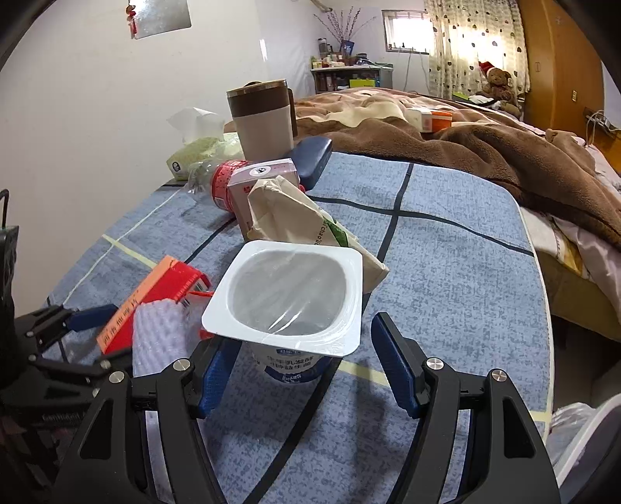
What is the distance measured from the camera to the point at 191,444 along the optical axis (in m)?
0.040

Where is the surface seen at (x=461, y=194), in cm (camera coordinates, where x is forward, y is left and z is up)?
(23.2, -18.6, 7.5)

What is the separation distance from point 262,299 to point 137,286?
7.20 inches

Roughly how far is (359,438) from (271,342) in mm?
77

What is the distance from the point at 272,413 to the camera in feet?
0.365

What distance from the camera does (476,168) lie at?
39.4 cm

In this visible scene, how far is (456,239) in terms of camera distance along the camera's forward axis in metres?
0.181

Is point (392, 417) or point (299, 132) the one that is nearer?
point (392, 417)

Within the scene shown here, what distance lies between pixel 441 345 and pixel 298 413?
0.093m

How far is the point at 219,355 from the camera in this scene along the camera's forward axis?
8.0 cm

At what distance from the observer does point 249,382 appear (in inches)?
4.97

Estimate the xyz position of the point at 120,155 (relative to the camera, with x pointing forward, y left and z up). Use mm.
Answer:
(866, 939, 521)

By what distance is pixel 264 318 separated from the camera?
94 millimetres

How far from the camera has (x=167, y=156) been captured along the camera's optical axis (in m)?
1.112

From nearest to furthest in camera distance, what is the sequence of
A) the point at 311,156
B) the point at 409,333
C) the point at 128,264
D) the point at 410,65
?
the point at 409,333 < the point at 128,264 < the point at 311,156 < the point at 410,65

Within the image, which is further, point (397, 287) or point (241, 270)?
point (397, 287)

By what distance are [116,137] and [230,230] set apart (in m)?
1.180

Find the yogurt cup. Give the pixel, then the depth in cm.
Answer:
(288, 299), 9.8 cm
